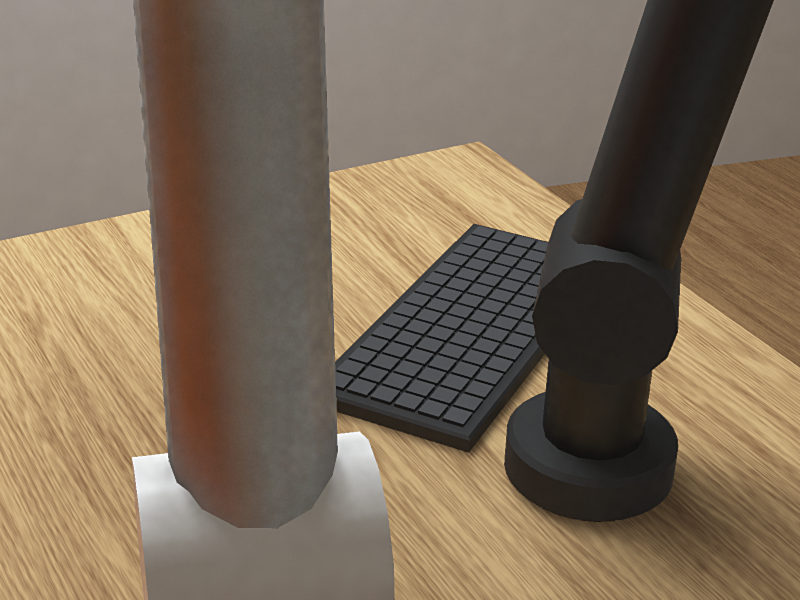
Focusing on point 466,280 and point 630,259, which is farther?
point 466,280

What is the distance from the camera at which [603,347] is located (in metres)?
0.889

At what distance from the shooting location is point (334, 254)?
1255 millimetres

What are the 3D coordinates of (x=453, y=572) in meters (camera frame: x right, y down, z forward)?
(0.033, 0.170, 0.902)

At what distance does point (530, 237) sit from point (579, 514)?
37.4cm

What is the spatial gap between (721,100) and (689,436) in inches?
11.88

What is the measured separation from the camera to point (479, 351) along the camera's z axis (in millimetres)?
1097

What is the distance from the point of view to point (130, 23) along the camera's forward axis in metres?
2.712

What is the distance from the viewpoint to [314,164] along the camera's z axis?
0.552 m

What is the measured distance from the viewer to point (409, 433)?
1025mm

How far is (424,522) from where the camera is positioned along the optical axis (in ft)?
3.095

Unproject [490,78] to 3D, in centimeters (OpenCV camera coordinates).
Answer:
(18.9, -46.2, 301.4)

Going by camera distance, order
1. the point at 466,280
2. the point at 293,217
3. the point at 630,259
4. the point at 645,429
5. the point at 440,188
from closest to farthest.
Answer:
1. the point at 293,217
2. the point at 630,259
3. the point at 645,429
4. the point at 466,280
5. the point at 440,188

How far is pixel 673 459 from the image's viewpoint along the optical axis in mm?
958

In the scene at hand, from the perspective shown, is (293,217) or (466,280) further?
(466,280)

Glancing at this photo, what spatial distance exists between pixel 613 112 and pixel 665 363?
12.53 inches

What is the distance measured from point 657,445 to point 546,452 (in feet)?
0.249

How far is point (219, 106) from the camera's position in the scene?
52.5cm

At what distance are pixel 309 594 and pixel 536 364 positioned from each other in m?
0.540

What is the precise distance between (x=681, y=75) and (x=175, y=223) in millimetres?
369

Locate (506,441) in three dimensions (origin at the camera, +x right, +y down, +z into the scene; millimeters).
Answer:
(72, 96, 981)

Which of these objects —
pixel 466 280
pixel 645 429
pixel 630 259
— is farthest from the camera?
pixel 466 280

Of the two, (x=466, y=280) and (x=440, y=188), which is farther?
(x=440, y=188)
